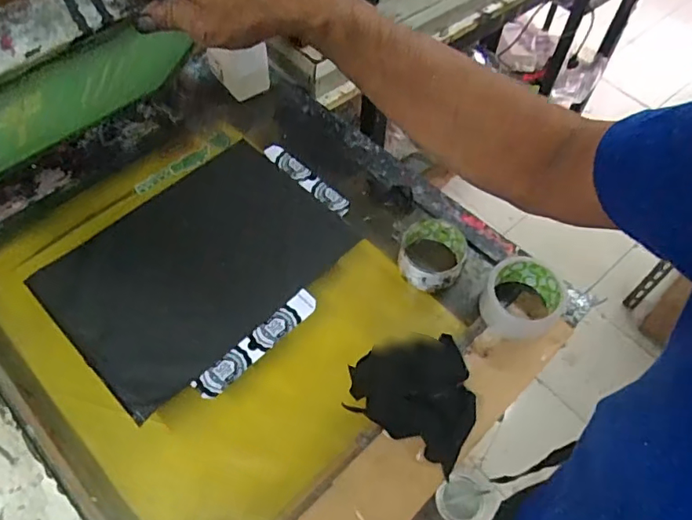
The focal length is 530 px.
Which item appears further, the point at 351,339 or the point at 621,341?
the point at 621,341

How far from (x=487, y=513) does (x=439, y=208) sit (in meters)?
0.755

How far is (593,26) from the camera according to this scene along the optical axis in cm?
149.7

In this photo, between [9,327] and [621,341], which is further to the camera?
[621,341]

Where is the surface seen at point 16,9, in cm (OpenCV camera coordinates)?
(-20.6, -15.7, 33.0)

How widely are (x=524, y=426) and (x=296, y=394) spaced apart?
887 millimetres

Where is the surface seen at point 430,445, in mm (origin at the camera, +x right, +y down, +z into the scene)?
(89, 196, 557)

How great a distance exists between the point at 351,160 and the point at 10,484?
1.816 ft

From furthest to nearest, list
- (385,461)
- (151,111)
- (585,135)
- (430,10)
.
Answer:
(430,10)
(151,111)
(385,461)
(585,135)

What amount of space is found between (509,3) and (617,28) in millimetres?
703

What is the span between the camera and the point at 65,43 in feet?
1.133

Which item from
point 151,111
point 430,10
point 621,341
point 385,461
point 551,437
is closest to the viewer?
point 385,461

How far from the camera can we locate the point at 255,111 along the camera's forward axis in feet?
2.732

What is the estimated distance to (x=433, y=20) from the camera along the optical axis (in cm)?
100.3

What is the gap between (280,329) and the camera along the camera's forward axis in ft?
2.058

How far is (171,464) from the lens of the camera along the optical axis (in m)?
0.589

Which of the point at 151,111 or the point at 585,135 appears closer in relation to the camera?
the point at 585,135

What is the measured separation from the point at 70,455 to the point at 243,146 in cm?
44.2

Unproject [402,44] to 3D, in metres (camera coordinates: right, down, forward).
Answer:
(0.040, -0.152, 0.372)

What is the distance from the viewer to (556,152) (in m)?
0.388

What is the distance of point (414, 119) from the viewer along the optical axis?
397 millimetres

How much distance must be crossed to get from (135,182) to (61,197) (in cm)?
9.9

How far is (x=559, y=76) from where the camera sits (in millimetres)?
1608
